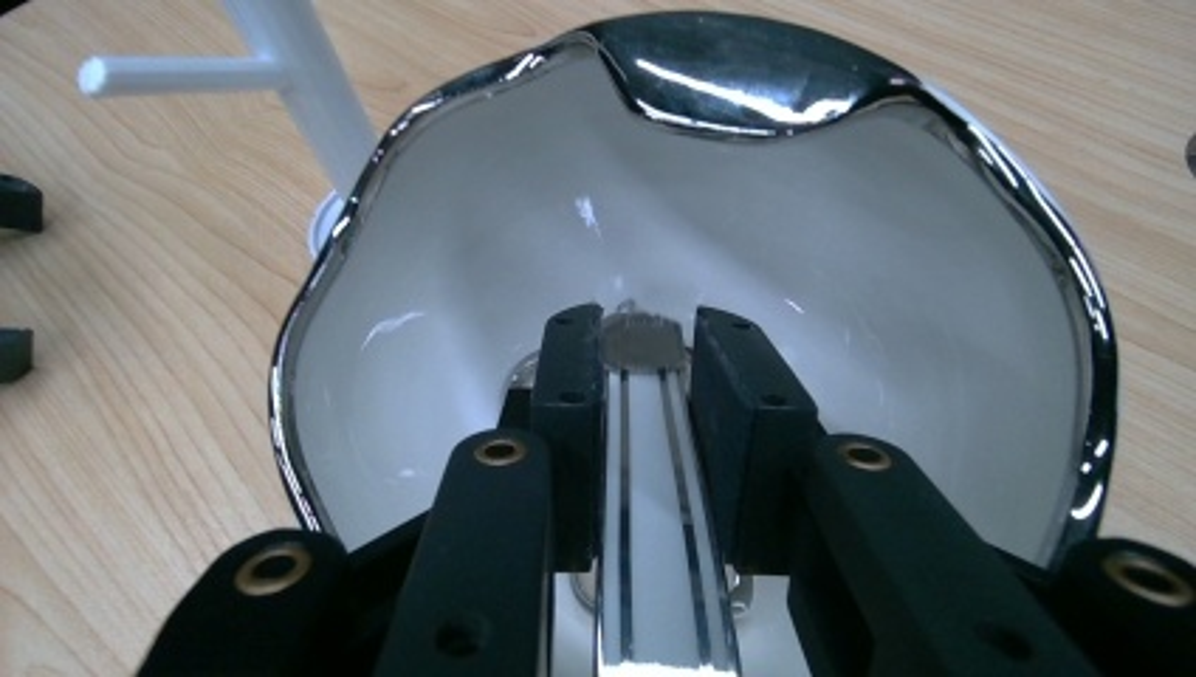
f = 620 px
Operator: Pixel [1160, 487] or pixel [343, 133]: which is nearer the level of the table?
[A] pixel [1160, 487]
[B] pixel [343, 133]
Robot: A
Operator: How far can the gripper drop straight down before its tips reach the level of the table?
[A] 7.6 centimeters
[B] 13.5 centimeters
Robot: A
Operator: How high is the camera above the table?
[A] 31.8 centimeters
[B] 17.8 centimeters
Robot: B
